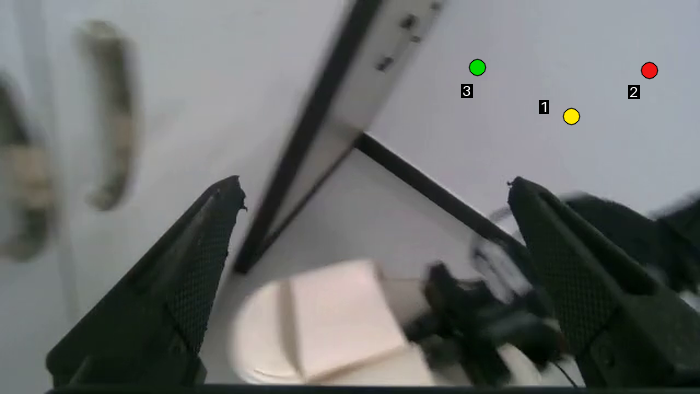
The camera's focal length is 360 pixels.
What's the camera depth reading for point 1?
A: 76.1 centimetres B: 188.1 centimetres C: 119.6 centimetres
C
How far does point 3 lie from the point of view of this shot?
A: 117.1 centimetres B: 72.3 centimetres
A
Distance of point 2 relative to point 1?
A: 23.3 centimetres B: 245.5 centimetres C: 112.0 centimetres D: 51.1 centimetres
A
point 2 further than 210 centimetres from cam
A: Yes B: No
B
